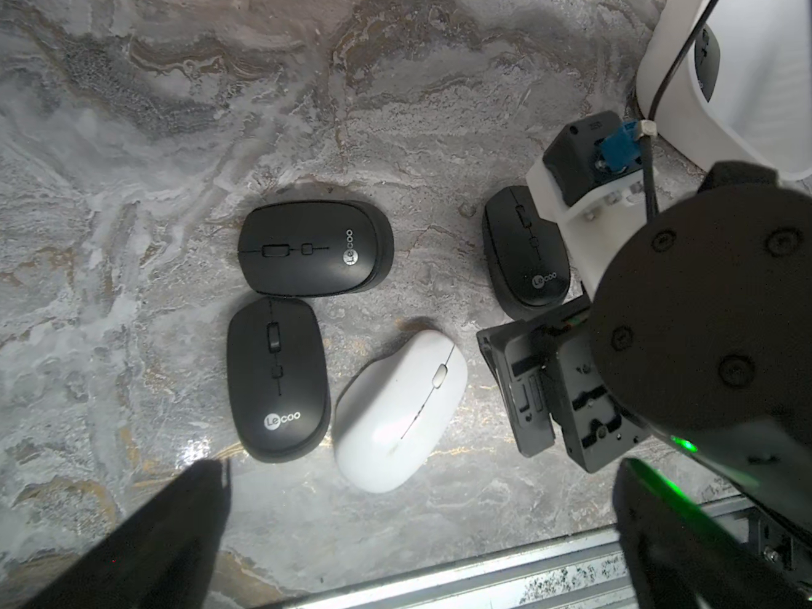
- To get my fingers lined up with the white mouse @ x=395, y=410, which way and how far do I move sideways? [centimetres]
= left by 1.8
- How far must the end effector move forward until its tips are level with the black mouse @ x=280, y=397? [centimetres] Digits only.
= 12.2
- With 40 centimetres more along my pointing direction, would I still be short of the mice @ x=313, y=248? True or false?
= False
- sideways offset the black mouse @ x=280, y=397 vs gripper
[centimetres]
= left by 8.5
- Please say if the mice @ x=313, y=248 is on the left or right of the tool.
= left
